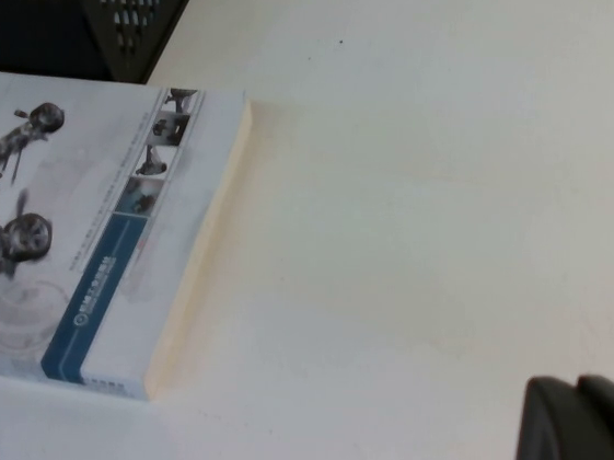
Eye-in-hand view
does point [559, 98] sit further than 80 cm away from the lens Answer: no
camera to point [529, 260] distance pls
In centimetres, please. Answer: It's roughly 35.5 cm from the lens.
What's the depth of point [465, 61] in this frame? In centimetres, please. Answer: The depth is 45.4 cm.
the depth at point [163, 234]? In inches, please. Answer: 13.8 in from the camera.
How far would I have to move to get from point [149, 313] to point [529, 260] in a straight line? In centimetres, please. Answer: It's about 20.1 cm.
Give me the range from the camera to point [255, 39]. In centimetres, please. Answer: The camera is 48.8 cm from point [255, 39].
